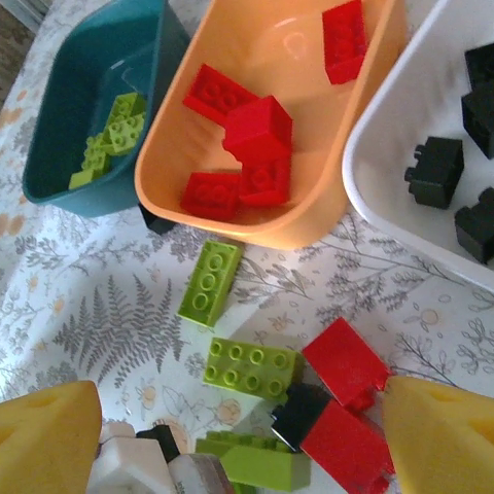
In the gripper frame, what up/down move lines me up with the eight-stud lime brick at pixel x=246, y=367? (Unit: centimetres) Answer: 10.9 down
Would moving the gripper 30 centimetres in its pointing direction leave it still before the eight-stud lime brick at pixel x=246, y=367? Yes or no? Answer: No
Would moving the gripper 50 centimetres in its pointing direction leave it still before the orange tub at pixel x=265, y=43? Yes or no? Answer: No
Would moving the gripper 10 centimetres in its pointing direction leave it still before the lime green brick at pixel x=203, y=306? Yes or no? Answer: Yes
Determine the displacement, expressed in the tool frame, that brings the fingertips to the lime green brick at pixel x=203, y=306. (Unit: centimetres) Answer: 2.5 left / 9.7 down / 18.6 forward
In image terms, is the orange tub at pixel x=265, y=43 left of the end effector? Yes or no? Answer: No
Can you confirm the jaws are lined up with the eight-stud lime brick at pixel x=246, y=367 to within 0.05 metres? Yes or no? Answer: No
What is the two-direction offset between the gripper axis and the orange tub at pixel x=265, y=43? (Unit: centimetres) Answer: 2.9 right / 8.6 up
